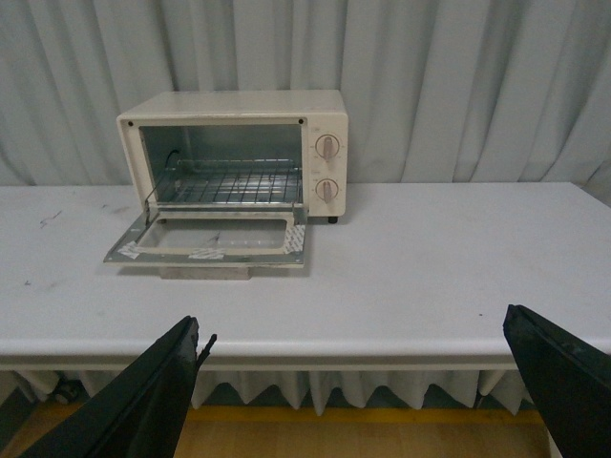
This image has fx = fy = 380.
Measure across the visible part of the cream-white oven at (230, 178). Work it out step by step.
True size: about 34.4 cm
Edge pixels: (133, 178), (346, 178)
Apparent size = 346 - 133 = 213 px
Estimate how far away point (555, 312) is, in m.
0.482
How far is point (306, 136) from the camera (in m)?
0.584
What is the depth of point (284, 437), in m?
1.028
